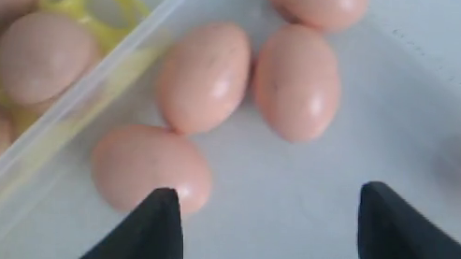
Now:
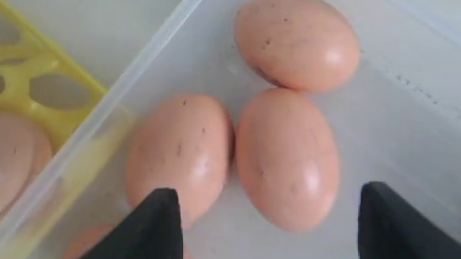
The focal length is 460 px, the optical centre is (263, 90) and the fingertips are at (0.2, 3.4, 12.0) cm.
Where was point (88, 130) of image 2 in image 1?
[131, 43]
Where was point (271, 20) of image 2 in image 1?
out of view
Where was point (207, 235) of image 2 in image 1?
[221, 141]
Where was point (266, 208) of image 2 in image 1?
[275, 121]
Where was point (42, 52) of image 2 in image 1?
out of view
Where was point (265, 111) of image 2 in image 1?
[285, 41]
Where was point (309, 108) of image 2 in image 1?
[321, 42]
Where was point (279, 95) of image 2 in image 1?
[297, 30]
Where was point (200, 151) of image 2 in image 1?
[227, 66]
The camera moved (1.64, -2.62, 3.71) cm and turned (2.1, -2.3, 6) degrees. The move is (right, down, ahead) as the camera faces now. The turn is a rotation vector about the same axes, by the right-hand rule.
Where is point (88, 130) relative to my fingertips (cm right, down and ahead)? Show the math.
Match in image 1: (131, 43)
Lens distortion: small
Without the rotation = (131, 43) rotated by (-2.1, 2.3, -6) degrees = (148, 73)
Shift in x = 148 − 88 = 60 px
Pixels from centre = 148 − 263 = -115 px
Depth = (focal length × move right − pixels from centre × move ahead) / shift = (460 × 1.64 − (-115) × 3.71) / 60 = (754.4 − (-426.65)) / 60 = 1181.05 / 60 = 19.7 cm
Right of the camera = (x − centre x) × depth / focal length = (88 − 263) × 19.7 / 460 = -7.5 cm
Down from the camera = (y − centre y) × depth / focal length = (130 − 90) × 19.7 / 460 = 1.7 cm
Offset = (right, down, depth) − fingertips = (-7.5, 1.7, 19.7) − (0.2, 3.4, 12.0) = (-7.7, -1.7, 7.7) cm
Between the fingers? no
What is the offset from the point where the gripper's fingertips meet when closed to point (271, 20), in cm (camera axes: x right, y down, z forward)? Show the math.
Match in image 1: out of view, so can't triangulate
Estimated depth ≈ 19.4 cm
Right of the camera = (x − centre x) × depth / focal length = (271 − 263) × 19.4 / 460 = 0.3 cm
Down from the camera = (y − centre y) × depth / focal length = (20 − 90) × 19.4 / 460 = -3.0 cm
Offset = (right, down, depth) − fingertips = (0.3, -3.0, 19.4) − (0.2, 3.4, 12.0) = (0.1, -6.4, 7.4) cm
Between the fingers? no
